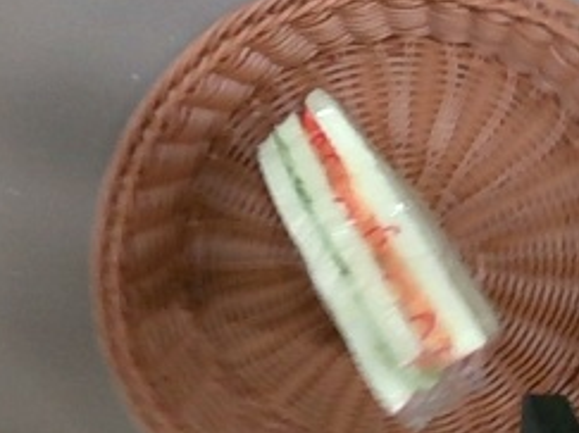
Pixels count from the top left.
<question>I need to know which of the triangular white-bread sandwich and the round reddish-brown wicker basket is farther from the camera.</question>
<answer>the round reddish-brown wicker basket</answer>
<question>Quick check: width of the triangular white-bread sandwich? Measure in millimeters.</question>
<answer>approximately 57 mm</answer>
